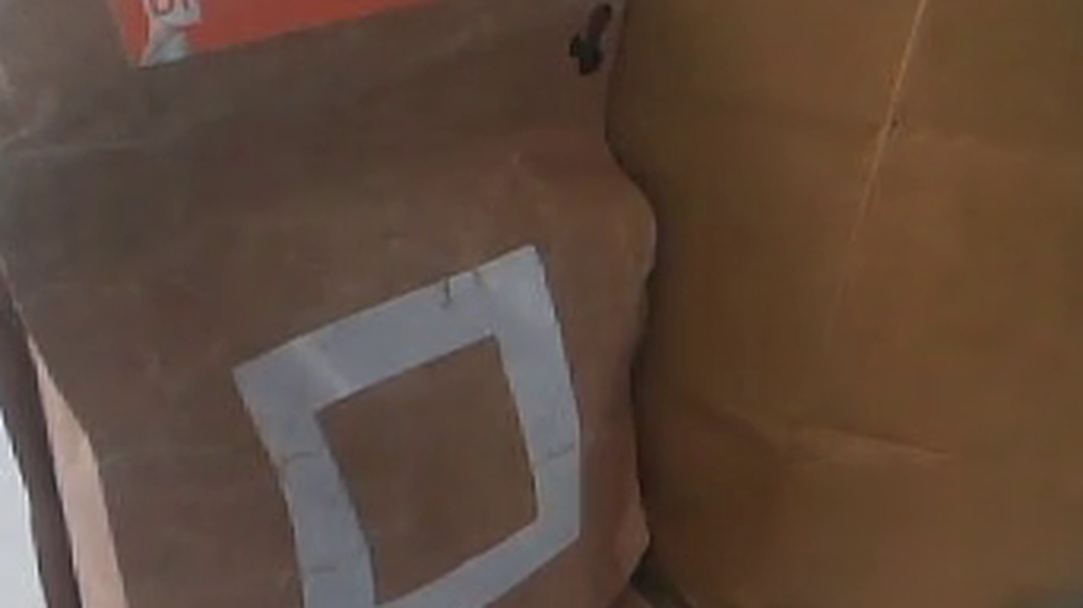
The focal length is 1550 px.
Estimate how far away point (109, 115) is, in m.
0.218
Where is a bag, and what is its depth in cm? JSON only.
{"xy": [311, 245], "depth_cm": 24.8}
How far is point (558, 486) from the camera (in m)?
0.293
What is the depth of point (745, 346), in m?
0.309
